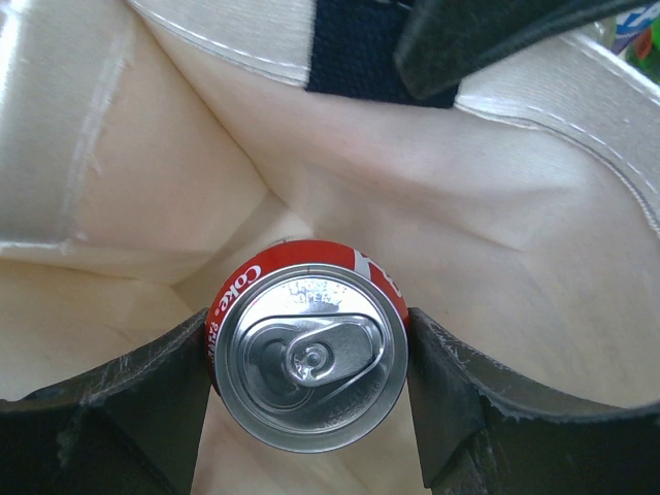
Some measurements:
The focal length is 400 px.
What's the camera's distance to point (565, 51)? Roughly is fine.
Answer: 8 centimeters
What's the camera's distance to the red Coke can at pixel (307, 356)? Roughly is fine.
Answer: 11 centimeters
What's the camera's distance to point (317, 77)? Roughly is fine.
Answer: 9 centimeters
